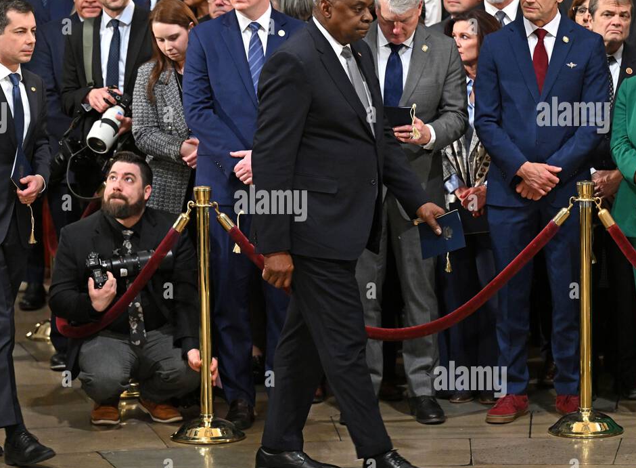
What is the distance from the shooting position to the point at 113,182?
7.33 m

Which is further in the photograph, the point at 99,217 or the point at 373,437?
the point at 99,217

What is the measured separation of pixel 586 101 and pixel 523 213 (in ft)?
2.17

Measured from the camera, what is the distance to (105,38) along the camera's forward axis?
26.8ft

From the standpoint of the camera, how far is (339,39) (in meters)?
5.98

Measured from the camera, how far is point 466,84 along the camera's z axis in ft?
25.2

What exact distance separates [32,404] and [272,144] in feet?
8.48

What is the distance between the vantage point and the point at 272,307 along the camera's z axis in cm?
732

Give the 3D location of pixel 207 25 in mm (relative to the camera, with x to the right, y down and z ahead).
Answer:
(-559, -1054, 7189)

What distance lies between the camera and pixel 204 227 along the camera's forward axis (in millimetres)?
6806

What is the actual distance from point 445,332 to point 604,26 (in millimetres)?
1879

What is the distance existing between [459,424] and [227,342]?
125 cm

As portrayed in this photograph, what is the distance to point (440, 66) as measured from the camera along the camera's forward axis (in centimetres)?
744

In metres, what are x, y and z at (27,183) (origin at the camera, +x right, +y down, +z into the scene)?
(-1.36, -0.24, 6.62)

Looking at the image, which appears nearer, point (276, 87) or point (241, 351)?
point (276, 87)

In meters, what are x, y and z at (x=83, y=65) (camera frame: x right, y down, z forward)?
(-1.35, -0.97, 8.16)

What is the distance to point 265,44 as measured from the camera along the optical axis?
7.20m

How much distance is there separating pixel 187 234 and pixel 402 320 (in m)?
1.62

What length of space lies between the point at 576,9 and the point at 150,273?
9.65 feet

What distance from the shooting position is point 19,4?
648cm

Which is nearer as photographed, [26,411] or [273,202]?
[273,202]
